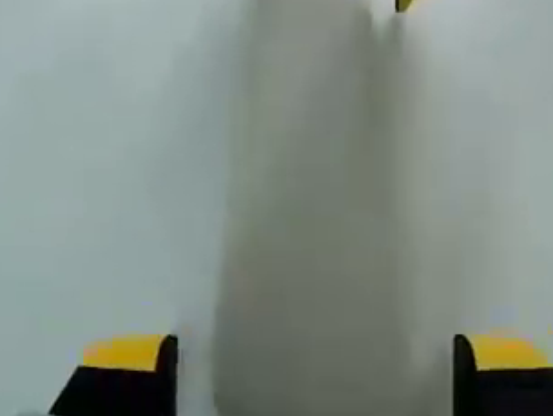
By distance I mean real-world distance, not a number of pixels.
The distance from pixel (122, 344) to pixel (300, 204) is 0.085 meters.
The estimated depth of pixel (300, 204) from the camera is 0.151 meters.
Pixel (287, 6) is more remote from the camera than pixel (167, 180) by 0.037 meters.
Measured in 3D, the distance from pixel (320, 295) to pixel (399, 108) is 0.092 meters.
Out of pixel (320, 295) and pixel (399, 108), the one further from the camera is pixel (399, 108).
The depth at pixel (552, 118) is 0.163 meters.
